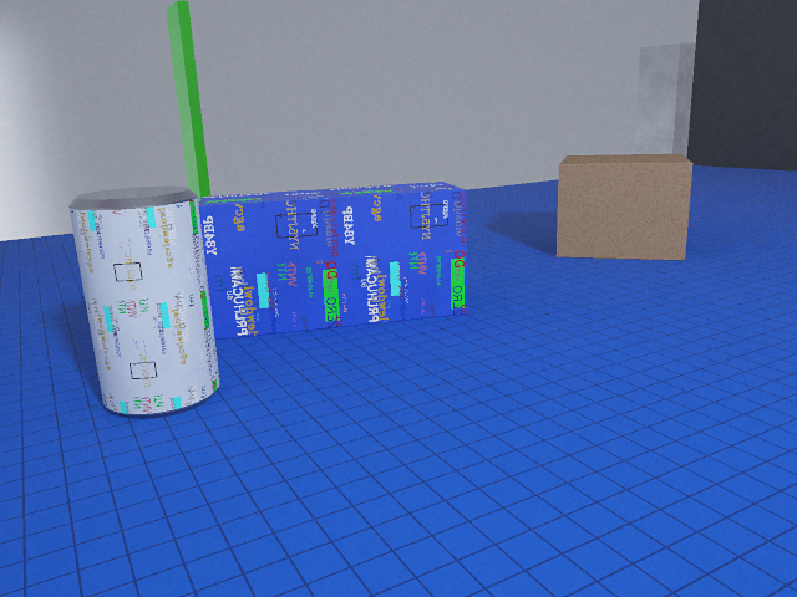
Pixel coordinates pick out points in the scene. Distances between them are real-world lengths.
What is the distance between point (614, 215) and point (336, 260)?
33.3 cm.
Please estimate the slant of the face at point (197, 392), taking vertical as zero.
0°.
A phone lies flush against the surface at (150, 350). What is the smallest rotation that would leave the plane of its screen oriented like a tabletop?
90°.
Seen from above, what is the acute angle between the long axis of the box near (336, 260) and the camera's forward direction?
79°.
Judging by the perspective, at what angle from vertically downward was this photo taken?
74°.
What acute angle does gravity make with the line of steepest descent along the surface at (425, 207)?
0°.
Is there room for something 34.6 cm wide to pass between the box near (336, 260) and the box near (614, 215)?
Nope.
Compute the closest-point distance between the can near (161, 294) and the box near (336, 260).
6.8 cm.
